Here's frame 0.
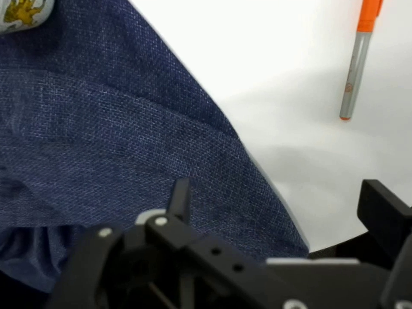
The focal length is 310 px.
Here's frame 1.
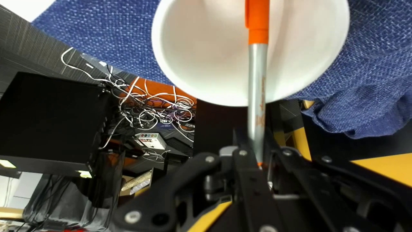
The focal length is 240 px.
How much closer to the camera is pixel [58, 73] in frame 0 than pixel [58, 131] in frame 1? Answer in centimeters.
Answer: 92.1cm
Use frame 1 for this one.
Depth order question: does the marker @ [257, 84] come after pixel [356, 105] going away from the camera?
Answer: no
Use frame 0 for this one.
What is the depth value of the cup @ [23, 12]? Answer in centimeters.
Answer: 26.5cm
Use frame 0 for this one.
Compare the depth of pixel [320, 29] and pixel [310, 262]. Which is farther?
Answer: pixel [320, 29]
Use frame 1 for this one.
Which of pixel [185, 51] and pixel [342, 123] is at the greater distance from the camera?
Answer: pixel [342, 123]
